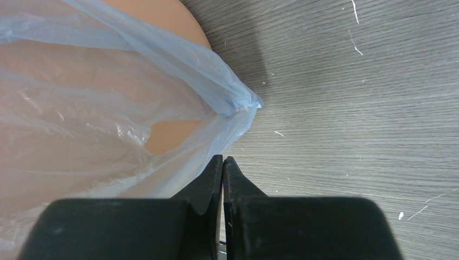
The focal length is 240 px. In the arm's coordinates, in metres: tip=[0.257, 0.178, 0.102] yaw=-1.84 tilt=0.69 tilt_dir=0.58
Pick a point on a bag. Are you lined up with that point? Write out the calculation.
Bag: at (105, 79)
Going straight down, the gripper lands at: (275, 116)
Offset right in the picture ≈ -0.042 m
Offset up in the picture ≈ 0.054 m
Picture right, in the arm's axes = (cos(yaw), sin(yaw)) = (cos(-1.84), sin(-1.84)) = (-0.266, -0.964)
Picture up, in the arm's axes = (-sin(yaw), cos(yaw)) = (0.964, -0.266)
Move = offset right · picture right + offset up · picture up = -0.042 · (-0.266, -0.964) + 0.054 · (0.964, -0.266) = (0.063, 0.026) m
New position = tip + move = (0.257, 0.178) + (0.063, 0.026) = (0.320, 0.204) m
Distance to move = √(0.063² + 0.026²) = 0.068 m
Lined up (within 0.02 m)? 0.068 ≥ 0.02, so no
